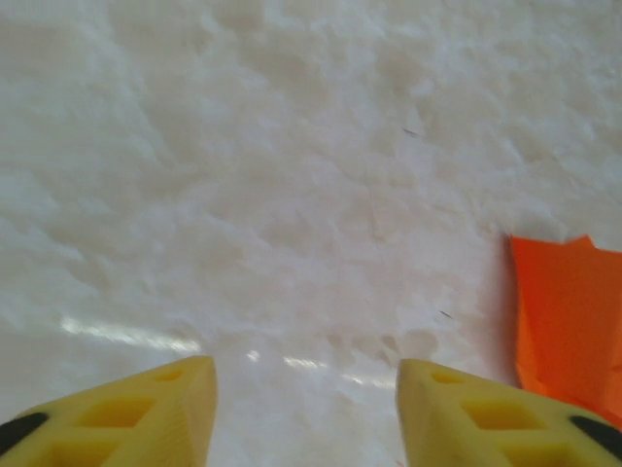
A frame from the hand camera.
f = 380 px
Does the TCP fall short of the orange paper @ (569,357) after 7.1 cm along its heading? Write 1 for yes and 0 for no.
1
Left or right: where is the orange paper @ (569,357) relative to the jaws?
right
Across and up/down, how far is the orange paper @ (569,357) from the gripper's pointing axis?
right: 17.0 cm and down: 10.6 cm
